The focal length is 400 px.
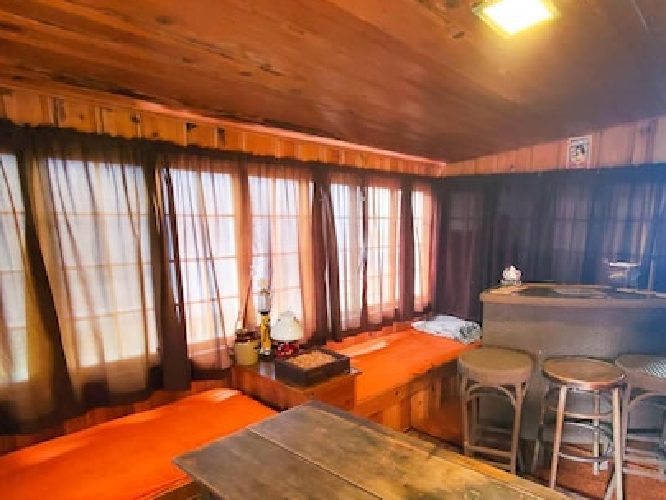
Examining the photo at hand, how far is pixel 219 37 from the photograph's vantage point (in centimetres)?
160

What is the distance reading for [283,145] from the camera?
2947 millimetres

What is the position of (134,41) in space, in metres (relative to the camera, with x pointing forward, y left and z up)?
(1.64, 0.65, 0.69)

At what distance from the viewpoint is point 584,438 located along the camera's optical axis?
2212mm

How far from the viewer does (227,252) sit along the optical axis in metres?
2.70

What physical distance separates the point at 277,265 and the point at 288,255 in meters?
0.12

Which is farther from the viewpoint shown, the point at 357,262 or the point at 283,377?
the point at 357,262

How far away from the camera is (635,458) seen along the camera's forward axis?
6.13 feet

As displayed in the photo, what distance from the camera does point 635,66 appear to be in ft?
5.97

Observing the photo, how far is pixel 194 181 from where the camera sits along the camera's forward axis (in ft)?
8.34

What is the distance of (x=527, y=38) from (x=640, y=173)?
1827 mm

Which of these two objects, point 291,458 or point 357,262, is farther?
point 357,262

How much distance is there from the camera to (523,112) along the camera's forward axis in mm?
2483

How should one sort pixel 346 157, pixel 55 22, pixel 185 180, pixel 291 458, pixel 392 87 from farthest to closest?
pixel 346 157
pixel 185 180
pixel 392 87
pixel 55 22
pixel 291 458

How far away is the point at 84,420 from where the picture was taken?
2.25 metres

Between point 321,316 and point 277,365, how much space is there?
0.73m

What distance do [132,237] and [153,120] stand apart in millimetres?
636

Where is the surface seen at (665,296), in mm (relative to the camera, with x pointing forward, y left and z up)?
(1959, -1930, -265)

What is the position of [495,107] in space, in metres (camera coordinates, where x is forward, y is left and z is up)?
(2.40, -1.01, 0.84)

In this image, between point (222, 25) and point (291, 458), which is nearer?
point (291, 458)

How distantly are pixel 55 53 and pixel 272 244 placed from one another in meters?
1.42

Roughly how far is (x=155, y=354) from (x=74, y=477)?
2.44 feet

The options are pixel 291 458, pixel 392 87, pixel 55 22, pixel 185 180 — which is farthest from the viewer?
pixel 185 180
